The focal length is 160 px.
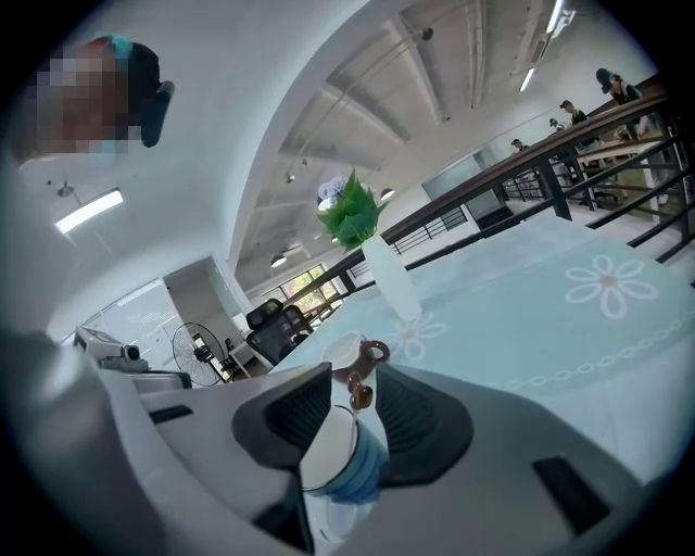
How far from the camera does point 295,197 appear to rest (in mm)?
4079

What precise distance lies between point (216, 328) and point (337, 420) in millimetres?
4832

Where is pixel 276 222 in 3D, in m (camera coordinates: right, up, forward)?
(-2.168, 1.689, 4.473)

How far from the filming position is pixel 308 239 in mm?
5625

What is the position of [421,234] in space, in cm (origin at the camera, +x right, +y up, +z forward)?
(254.1, 159.1, 540.0)

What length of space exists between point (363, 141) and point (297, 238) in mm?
3601

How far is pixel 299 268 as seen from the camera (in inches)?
211.83

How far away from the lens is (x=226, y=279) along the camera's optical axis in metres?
2.295

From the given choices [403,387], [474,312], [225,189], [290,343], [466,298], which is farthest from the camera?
[225,189]

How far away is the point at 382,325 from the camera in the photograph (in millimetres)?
429

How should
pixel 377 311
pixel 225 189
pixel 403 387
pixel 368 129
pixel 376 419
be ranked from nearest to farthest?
pixel 403 387, pixel 376 419, pixel 377 311, pixel 225 189, pixel 368 129

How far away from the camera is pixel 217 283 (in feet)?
8.616

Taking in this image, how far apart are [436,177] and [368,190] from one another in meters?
5.973

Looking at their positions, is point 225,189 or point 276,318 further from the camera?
point 225,189

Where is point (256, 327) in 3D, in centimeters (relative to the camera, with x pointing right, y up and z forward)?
(-78.4, -40.8, 125.0)

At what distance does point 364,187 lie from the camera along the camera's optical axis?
306 millimetres

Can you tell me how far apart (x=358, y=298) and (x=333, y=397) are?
611 millimetres

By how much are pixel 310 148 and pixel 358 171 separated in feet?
6.748

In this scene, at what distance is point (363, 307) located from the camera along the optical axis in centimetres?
67.0

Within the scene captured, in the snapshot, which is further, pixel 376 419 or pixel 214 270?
pixel 214 270

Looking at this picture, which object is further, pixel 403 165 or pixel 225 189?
pixel 403 165

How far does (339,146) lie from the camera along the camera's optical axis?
335.9 centimetres

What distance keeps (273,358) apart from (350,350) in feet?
3.725
